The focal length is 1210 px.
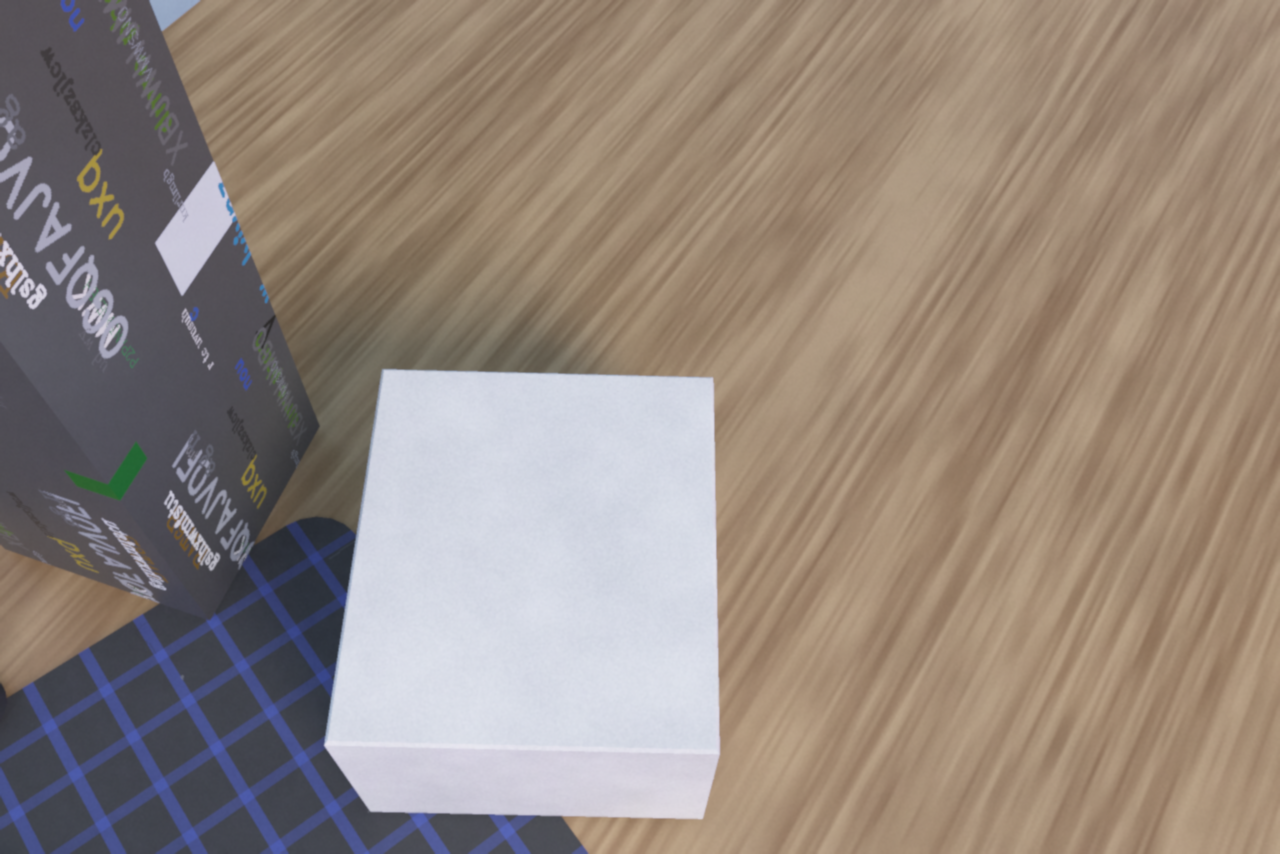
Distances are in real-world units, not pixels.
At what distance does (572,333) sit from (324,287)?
90mm

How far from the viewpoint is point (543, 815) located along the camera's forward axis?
0.332m

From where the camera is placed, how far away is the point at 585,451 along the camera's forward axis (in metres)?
0.319

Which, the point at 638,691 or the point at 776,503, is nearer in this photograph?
the point at 638,691

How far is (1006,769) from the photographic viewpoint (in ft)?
1.121

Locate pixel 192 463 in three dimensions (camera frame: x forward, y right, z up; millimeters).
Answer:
(321, -119, -10)

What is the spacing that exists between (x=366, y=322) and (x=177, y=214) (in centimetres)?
13.8

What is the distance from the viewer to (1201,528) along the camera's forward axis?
0.382 m

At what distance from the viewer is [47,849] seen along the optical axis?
1.066 feet

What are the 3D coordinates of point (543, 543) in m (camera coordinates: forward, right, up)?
(0.304, -0.024, -0.029)

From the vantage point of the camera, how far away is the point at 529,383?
1.080 feet

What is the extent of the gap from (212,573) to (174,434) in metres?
0.059

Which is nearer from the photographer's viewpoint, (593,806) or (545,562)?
(545,562)

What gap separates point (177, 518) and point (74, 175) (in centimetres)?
11.0

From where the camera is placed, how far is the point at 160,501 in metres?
0.311

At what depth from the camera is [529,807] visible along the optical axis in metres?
0.324

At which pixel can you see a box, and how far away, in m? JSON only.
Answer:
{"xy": [533, 598], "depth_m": 0.297}

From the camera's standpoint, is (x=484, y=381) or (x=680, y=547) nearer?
(x=680, y=547)
